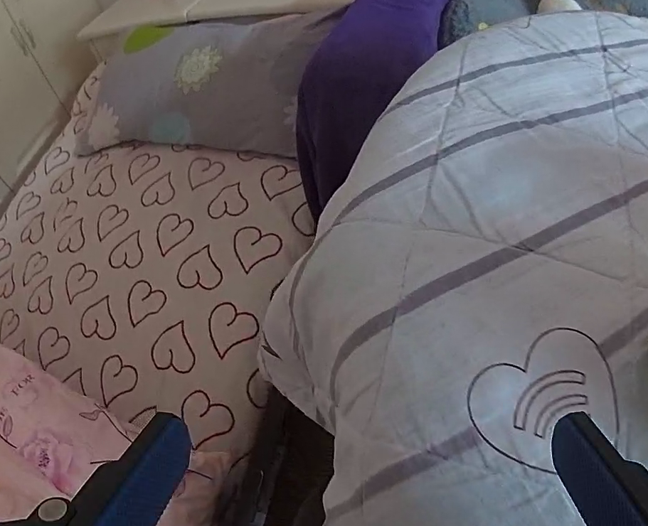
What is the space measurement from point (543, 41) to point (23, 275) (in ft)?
3.496

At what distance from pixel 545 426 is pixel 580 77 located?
24.8 cm

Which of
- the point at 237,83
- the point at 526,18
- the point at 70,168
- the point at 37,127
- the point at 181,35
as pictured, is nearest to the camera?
the point at 526,18

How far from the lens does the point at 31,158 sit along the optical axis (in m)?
1.416

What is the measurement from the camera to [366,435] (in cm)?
16.9

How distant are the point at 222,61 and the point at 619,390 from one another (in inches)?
36.79

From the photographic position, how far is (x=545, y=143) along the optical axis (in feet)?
0.729

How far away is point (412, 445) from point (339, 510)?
0.209ft

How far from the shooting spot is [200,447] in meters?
0.592

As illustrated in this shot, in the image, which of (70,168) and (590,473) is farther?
(70,168)

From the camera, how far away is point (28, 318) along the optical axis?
2.589 ft

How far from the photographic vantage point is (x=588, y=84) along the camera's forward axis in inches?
9.84

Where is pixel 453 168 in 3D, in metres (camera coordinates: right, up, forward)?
(0.067, 0.050, 0.219)

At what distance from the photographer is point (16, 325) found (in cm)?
78.6

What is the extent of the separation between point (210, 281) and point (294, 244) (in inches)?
6.25

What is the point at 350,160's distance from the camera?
0.612m

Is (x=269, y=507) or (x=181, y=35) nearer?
(x=269, y=507)

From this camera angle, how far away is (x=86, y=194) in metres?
0.942

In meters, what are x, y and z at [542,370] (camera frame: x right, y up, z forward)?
(0.087, -0.043, 0.156)

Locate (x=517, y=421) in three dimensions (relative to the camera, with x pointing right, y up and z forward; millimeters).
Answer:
(73, -60, 148)

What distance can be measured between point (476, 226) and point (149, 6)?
134.8 centimetres

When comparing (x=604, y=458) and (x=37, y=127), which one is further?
(x=37, y=127)

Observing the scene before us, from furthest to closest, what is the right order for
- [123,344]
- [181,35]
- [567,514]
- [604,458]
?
[181,35]
[123,344]
[567,514]
[604,458]
